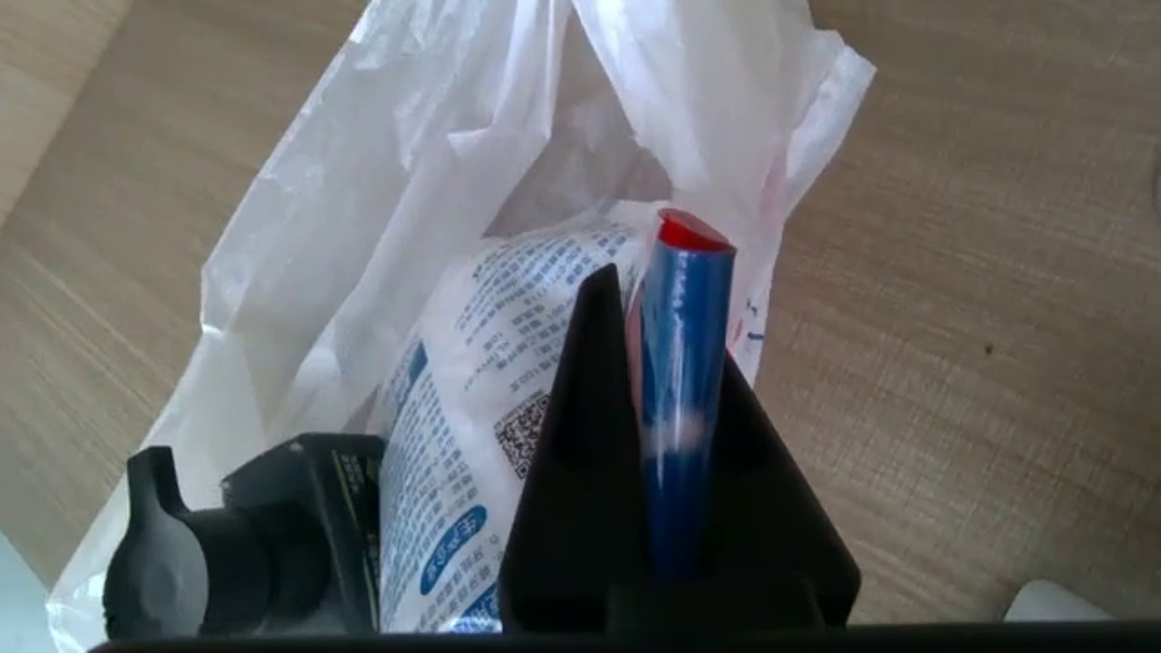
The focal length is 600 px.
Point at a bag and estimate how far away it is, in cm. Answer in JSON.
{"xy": [501, 115], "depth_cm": 24.7}
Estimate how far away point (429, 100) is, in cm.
25.4
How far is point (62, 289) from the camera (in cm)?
36.0
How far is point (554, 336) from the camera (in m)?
0.12
